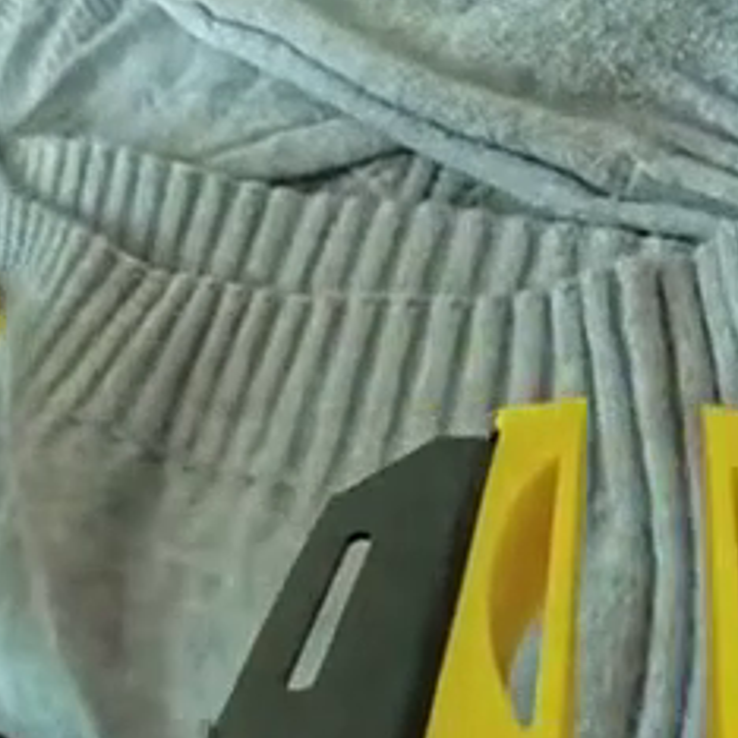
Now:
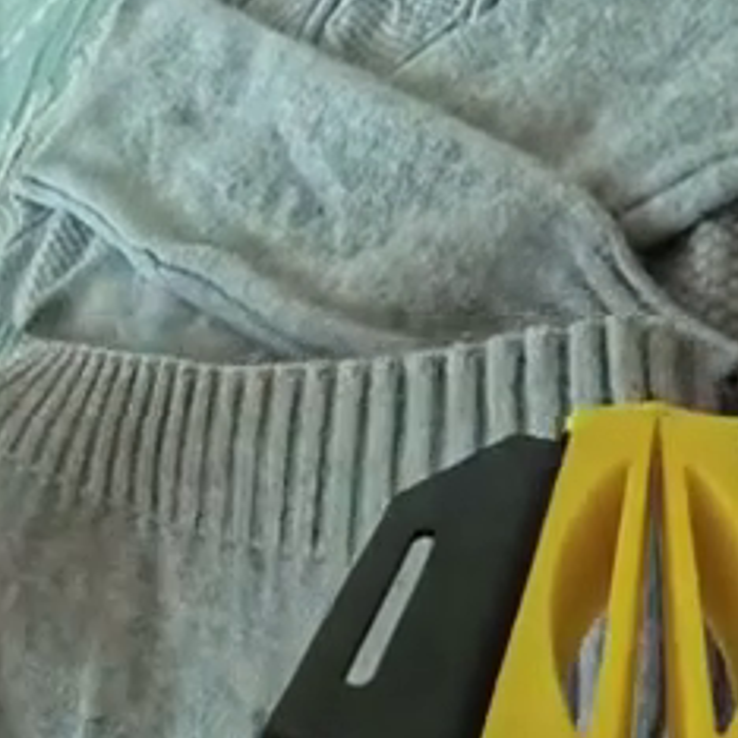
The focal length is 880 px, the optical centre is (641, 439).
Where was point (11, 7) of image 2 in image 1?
out of view
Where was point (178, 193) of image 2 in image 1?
out of view
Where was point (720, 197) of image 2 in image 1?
out of view
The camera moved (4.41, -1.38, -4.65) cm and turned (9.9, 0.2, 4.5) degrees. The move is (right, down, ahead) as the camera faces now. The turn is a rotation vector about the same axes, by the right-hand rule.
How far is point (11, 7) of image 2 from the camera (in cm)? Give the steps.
Match in image 1: out of view, so can't triangulate
Estimated depth ≈ 59.3 cm
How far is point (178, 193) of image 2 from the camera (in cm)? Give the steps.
Match in image 1: out of view, so can't triangulate
Estimated depth ≈ 37.3 cm
